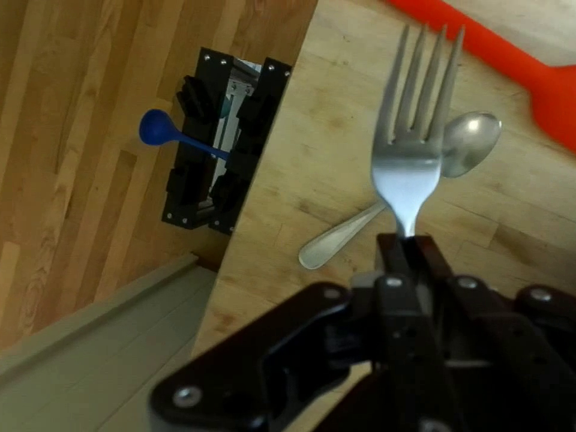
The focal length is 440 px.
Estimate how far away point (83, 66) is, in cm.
131.4
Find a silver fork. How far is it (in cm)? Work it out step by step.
Pixel: (405, 170)
Endpoints: (376, 123), (443, 134)
Span in pixels = √((443 - 376)² + (134 - 123)²) = 68 px
Real span ≈ 2.6 cm
Depth = focal length × real span / span in pixels = 440 × 2.6 / 68 = 16.8 cm
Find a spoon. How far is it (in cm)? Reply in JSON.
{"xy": [472, 131], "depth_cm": 33.0}
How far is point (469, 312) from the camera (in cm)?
11.0
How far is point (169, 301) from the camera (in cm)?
107.8
